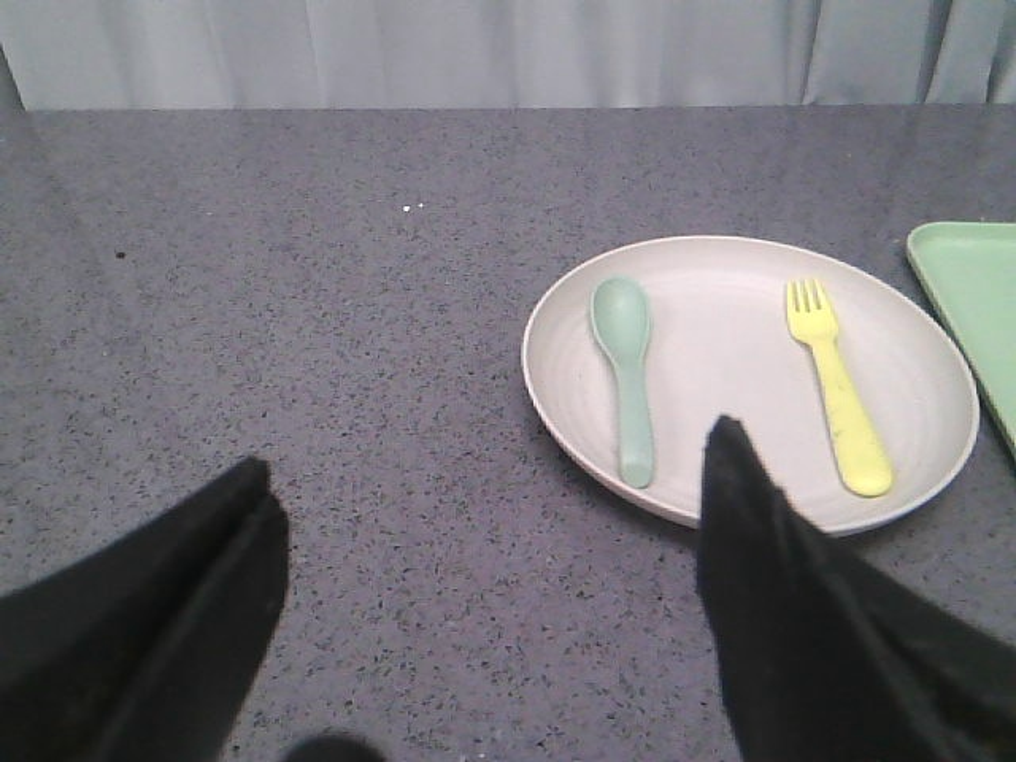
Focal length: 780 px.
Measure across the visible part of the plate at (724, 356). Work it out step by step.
Real size ~ 22.0 cm
Opposite edges: (525, 371), (977, 396)
Apparent size = sqrt((977 - 525)**2 + (396 - 371)**2) = 453 px
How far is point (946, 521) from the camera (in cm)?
36.3
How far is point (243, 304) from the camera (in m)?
0.507
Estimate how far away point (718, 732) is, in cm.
29.1
